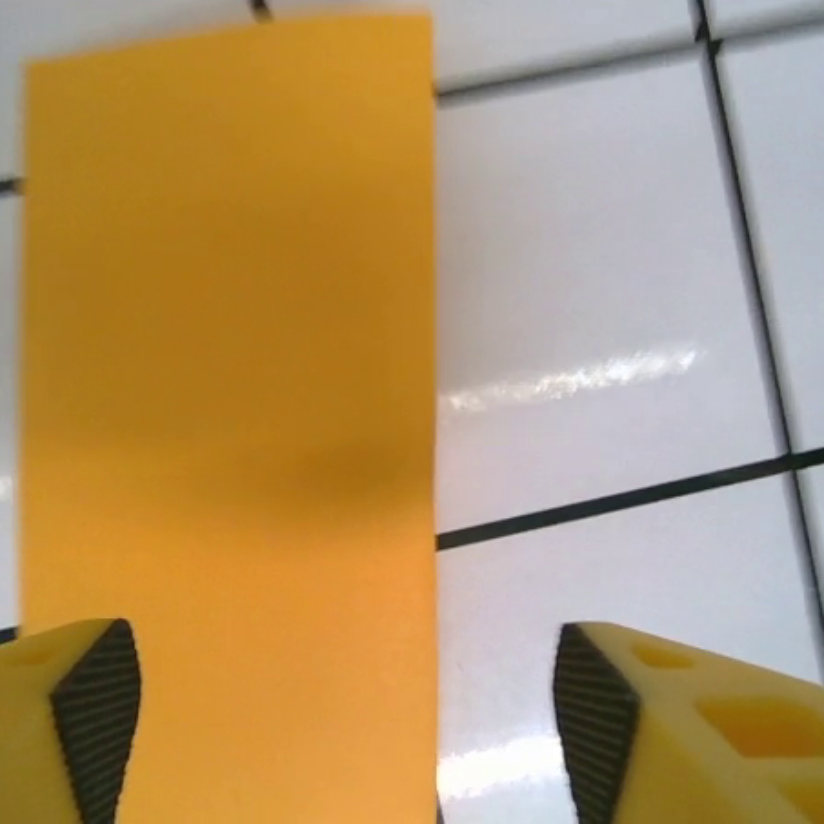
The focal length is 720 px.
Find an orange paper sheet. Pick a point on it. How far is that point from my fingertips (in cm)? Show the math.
Where the fingertips would meet: at (345, 653), depth ≈ 9.4 cm
Orange paper sheet: at (231, 286), depth ≈ 16.3 cm
Ahead = object depth - fingertip depth = 16.3 - 9.4 = 6.9 cm
Right of the fingertips ≈ -2.5 cm
Down from the fingertips ≈ -5.8 cm
Distance = √(ahead² + right² + down²) = √(6.9² + (-2.5)² + (-5.8)²) = 9.4 cm
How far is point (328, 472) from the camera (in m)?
0.164
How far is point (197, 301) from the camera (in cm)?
16.3
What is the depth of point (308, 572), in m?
0.165
